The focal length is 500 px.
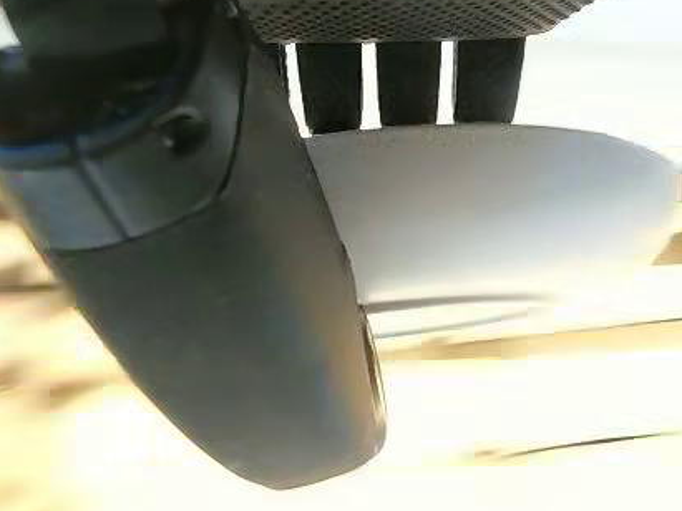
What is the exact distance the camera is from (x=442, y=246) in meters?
0.093

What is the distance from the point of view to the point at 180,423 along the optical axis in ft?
0.262

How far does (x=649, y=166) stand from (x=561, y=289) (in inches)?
1.25

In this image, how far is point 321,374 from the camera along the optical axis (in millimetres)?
77

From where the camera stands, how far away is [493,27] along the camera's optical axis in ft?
0.263

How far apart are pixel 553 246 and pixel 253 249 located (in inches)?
2.49

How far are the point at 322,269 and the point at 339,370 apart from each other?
0.059 ft

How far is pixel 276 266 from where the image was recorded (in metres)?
0.065

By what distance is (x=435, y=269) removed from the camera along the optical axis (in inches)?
3.66

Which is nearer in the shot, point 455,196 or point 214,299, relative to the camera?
point 214,299

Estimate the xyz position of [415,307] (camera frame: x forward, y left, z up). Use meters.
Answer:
(0.095, -0.014, -0.010)

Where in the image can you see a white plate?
[501, 206]

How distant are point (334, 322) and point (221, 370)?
17 millimetres

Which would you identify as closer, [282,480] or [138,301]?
[138,301]

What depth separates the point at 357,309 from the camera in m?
0.084

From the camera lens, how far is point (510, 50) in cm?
10.9

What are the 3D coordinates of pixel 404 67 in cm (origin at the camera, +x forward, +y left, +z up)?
(11.6, -1.5, 4.4)
